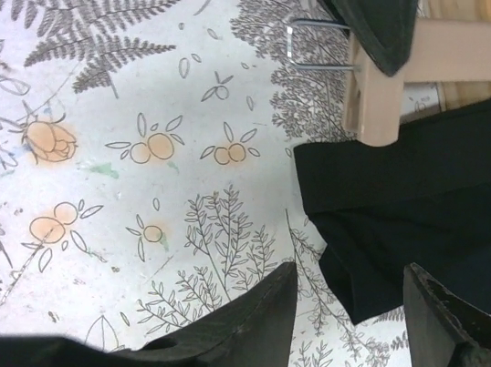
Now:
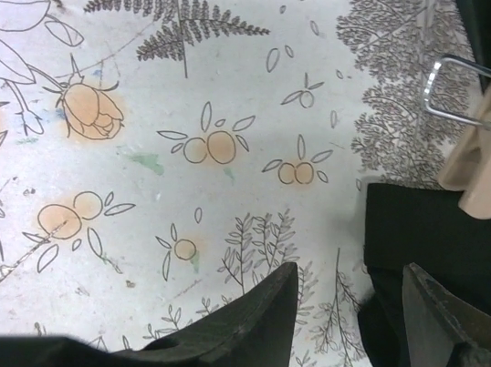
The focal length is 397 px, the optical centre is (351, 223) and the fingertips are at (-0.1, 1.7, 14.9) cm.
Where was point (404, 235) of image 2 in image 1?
[332, 182]
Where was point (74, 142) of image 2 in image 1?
[43, 167]
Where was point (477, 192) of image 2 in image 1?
[366, 124]
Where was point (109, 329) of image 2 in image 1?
[108, 308]
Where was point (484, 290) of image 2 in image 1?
[413, 211]
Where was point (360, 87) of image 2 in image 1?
[267, 72]
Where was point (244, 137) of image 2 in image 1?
[177, 135]
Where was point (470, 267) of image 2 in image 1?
[395, 194]
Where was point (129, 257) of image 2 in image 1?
[108, 248]
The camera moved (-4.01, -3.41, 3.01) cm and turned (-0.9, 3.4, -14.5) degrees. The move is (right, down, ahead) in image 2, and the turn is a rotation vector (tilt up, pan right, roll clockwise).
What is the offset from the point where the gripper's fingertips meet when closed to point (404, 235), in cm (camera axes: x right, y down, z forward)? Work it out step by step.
Match in image 1: (332, 182)
Lens distortion: small
Without the rotation = (332, 182) rotated by (0.9, -3.4, 14.5) degrees = (320, 169)
Disparity in x = 320 − 404 = -84 px
Pixels from centre = 320 − 351 = -31 px
Depth = (focal length × move right − pixels from centre × move ahead) / disparity = (397 × (-4.01) − (-31) × 3.01) / (-84) = (-1591.97 − (-93.31)) / (-84) = -1498.66 / (-84) = 17.8 cm
Right of the camera = (x − centre x) × depth / focal length = (404 − 351) × 17.8 / 397 = 2.4 cm
Down from the camera = (y − centre y) × depth / focal length = (235 − 223) × 17.8 / 397 = 0.5 cm
From the fingertips = (right, down, depth) − fingertips = (2.4, 0.5, 17.8) − (-0.1, 1.7, 14.9) = (2.5, -1.2, 2.9) cm
Between the fingers? no
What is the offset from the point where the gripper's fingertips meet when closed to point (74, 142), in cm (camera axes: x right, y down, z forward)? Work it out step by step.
Match in image 1: (43, 167)
Lens distortion: small
Without the rotation = (43, 167) rotated by (0.9, -3.4, 14.5) degrees = (29, 75)
Disparity in y = 75 − 142 = -67 px
Pixels from centre = 75 − 223 = -148 px
Depth = (focal length × move down − pixels from centre × move ahead) / disparity = (397 × (-3.41) − (-148) × 3.01) / (-67) = (-1353.77 − (-445.48)) / (-67) = -908.29 / (-67) = 13.6 cm
Right of the camera = (x − centre x) × depth / focal length = (74 − 351) × 13.6 / 397 = -9.5 cm
Down from the camera = (y − centre y) × depth / focal length = (142 − 223) × 13.6 / 397 = -2.8 cm
From the fingertips = (right, down, depth) − fingertips = (-9.5, -2.8, 13.6) − (-0.1, 1.7, 14.9) = (-9.4, -4.5, -1.3) cm
Between the fingers? no
